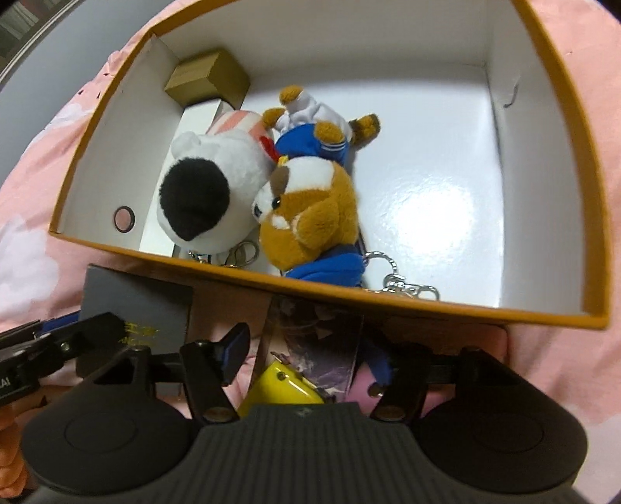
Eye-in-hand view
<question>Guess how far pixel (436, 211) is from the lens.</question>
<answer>About 16.1 cm.</answer>
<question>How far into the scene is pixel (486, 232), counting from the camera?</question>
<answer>About 14.9 cm.</answer>
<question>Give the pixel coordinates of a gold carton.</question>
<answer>(210, 78)</answer>
